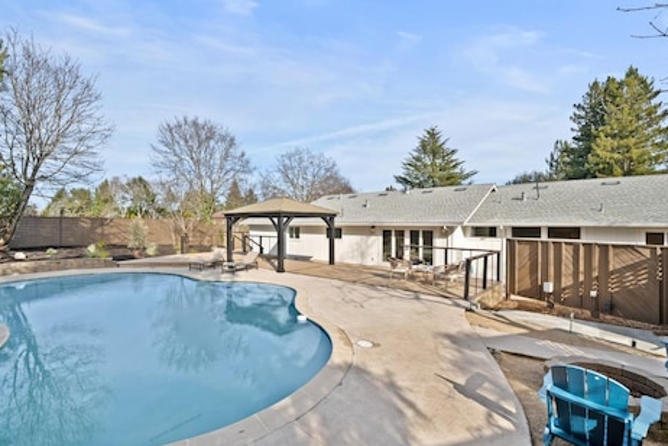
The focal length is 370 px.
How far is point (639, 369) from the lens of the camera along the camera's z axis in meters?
5.60

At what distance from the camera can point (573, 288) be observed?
32.2ft

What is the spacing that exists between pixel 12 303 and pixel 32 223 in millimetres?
11635

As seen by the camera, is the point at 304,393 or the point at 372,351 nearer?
the point at 304,393

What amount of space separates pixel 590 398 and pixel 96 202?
33.6 metres

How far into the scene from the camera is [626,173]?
1038 inches

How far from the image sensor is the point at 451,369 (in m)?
5.54

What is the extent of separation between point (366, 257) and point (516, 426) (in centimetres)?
1386

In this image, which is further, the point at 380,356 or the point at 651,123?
the point at 651,123

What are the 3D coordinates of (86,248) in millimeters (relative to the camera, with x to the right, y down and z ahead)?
(-14734, 1506, 21881)

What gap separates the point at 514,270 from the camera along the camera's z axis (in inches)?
429

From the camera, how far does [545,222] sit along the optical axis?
45.0ft

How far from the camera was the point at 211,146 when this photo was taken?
28.8 metres

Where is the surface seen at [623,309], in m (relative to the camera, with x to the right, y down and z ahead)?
(6.99, 2.08, 9.04)

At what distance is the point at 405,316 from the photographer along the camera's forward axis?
8.46 m

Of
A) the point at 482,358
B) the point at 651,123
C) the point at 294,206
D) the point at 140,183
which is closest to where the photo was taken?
the point at 482,358

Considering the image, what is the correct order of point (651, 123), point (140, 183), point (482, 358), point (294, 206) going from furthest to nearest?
point (140, 183), point (651, 123), point (294, 206), point (482, 358)

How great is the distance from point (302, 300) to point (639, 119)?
2893 cm

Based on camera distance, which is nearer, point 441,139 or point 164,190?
point 164,190

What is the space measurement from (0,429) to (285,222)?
459 inches

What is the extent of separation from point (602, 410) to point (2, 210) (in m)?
23.3

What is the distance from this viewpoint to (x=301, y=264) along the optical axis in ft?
58.6

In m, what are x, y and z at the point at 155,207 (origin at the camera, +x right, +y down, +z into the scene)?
(-14.25, -1.21, 29.46)
